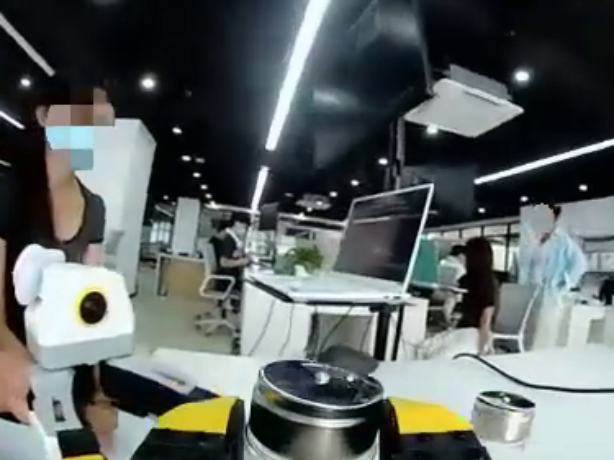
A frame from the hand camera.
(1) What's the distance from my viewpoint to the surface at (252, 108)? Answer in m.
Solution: Approximately 4.48 m.
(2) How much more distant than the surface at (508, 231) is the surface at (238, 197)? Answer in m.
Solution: Approximately 1.36 m.
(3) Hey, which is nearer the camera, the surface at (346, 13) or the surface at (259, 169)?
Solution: The surface at (346, 13).
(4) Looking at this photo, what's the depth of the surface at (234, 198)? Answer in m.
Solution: Approximately 6.66 m.
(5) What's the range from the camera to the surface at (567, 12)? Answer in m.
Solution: Approximately 1.71 m.
